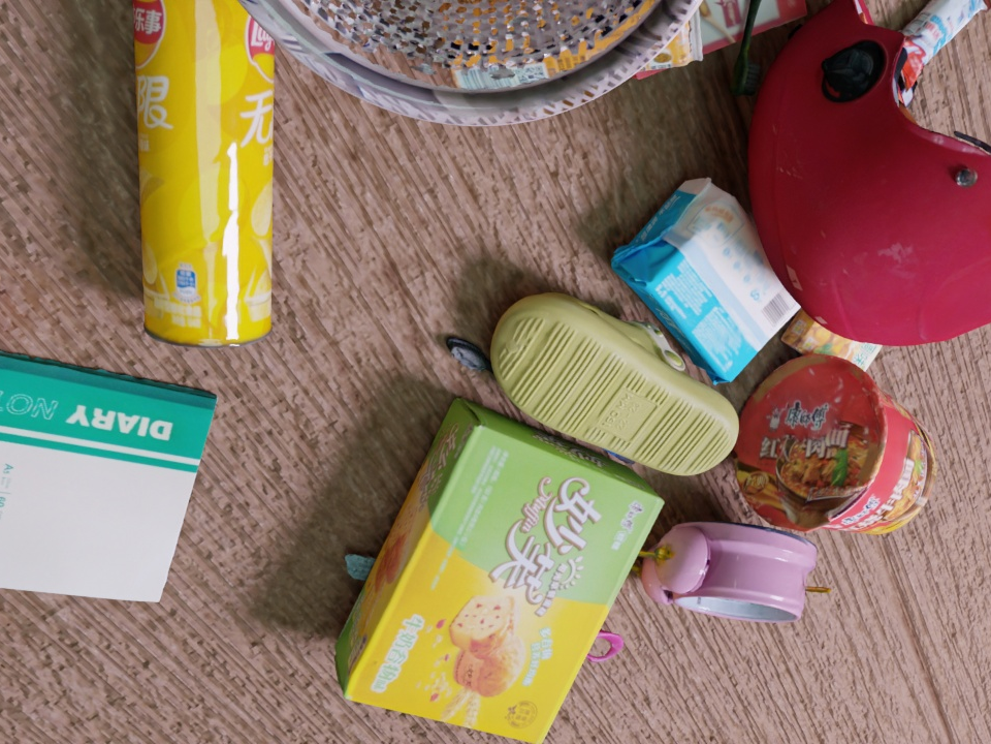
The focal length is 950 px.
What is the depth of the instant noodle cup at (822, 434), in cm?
75.2
